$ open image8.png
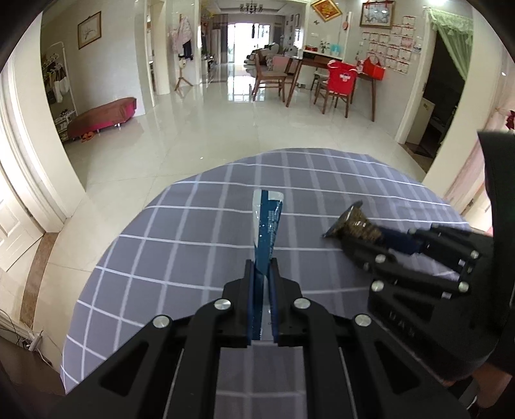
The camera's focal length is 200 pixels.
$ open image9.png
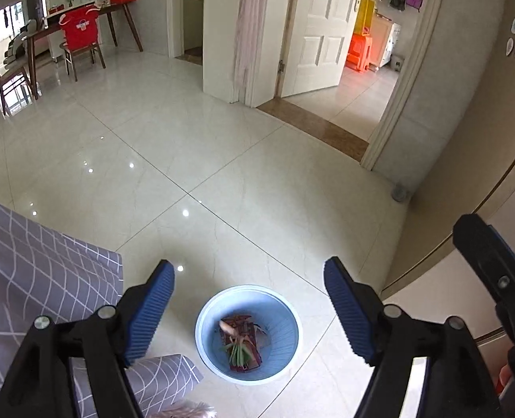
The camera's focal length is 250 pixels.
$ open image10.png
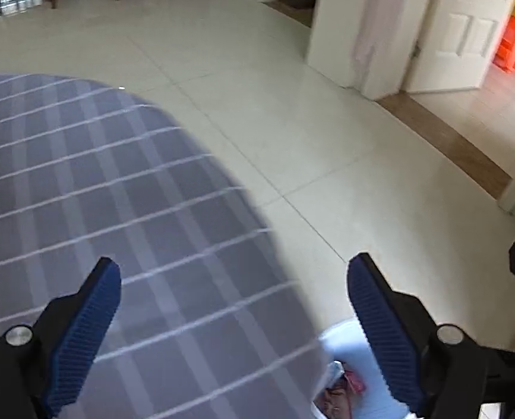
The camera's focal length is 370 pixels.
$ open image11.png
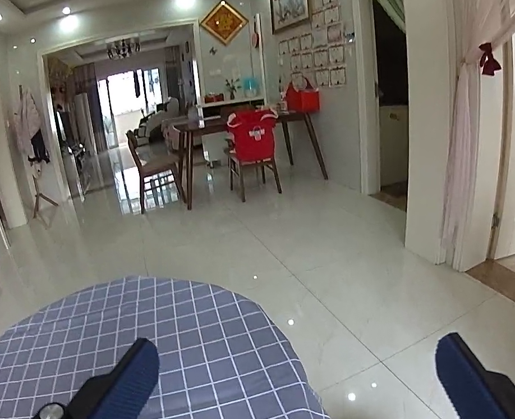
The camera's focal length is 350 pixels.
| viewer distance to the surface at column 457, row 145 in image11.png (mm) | 1470 |
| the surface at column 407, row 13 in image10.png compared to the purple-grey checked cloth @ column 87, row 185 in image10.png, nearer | purple-grey checked cloth @ column 87, row 185 in image10.png |
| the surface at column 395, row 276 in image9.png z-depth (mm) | 787 |
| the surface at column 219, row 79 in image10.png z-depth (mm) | 1616 |
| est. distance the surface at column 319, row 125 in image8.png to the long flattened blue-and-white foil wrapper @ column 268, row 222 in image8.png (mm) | 2279 |
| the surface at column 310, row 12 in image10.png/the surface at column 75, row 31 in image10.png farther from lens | surface at column 310, row 12 in image10.png |
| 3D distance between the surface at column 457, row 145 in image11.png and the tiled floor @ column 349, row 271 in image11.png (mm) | 893 |
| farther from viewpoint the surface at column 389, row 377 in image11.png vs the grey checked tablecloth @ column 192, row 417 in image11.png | surface at column 389, row 377 in image11.png |
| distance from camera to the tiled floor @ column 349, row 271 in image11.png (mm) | 1829 |
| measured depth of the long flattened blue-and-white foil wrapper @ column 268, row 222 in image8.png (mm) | 120 |
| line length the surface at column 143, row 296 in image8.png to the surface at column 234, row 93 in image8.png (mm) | 3344 |
